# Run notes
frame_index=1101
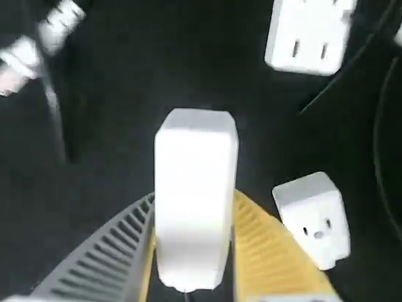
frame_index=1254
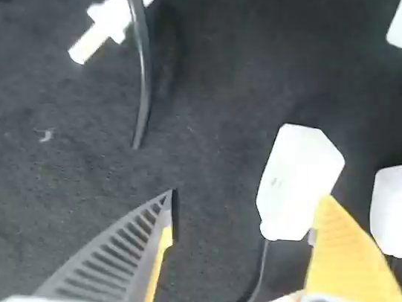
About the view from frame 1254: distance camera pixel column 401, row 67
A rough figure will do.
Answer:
15 centimeters.
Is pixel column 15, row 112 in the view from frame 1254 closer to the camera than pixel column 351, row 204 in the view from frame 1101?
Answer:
Yes.
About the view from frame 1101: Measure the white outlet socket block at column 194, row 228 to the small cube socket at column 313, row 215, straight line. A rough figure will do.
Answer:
9 centimeters.
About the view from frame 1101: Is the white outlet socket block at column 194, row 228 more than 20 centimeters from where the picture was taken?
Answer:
No.
